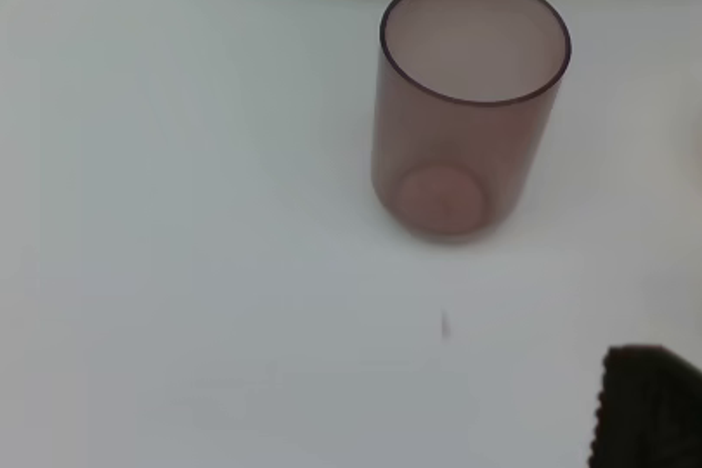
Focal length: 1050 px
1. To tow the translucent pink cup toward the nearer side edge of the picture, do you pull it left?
no
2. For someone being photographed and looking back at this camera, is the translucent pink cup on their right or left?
left
